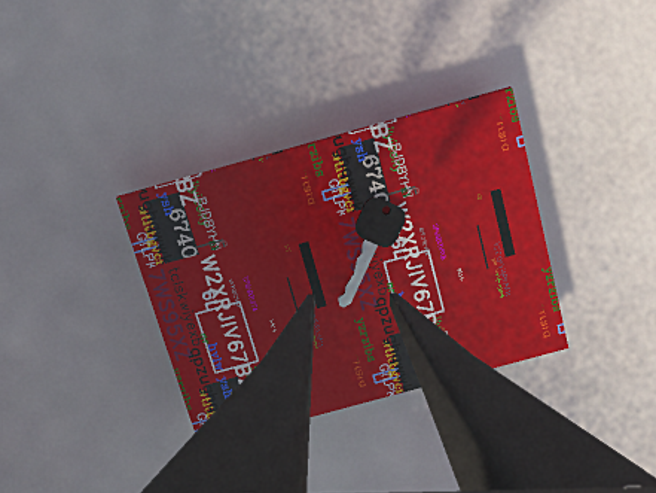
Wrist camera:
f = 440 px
Work out how far the book at (305, 239) is from the camera's viewpoint.
[A] 384 mm
[B] 716 mm
[C] 1334 mm
[D] 206 mm
Answer: D
Between the key at (374, 236) and the book at (305, 239), how far is it?
[A] 56 mm
[B] 32 mm
Answer: B
Give me the direct distance from the point at (188, 185) to the point at (579, 119).
[A] 197 mm
[B] 425 mm
Answer: A
Camera-to-point at (579, 119) range?
[A] 156 mm
[B] 221 mm
Answer: B
Tell me the distance from the viewpoint to the key at (374, 236).
[A] 375 mm
[B] 110 mm
[C] 203 mm
Answer: C
The point at (528, 242) — depth?
[A] 99 mm
[B] 68 mm
[C] 208 mm
[D] 143 mm
Answer: C
Tell me if the point at (134, 46) is nearer to the camera than 500 mm.
[A] Yes
[B] No
Answer: A
What is the direct line distance between the point at (323, 393) and the point at (522, 340)?
[A] 252 mm
[B] 399 mm
[C] 159 mm
[D] 101 mm
Answer: D
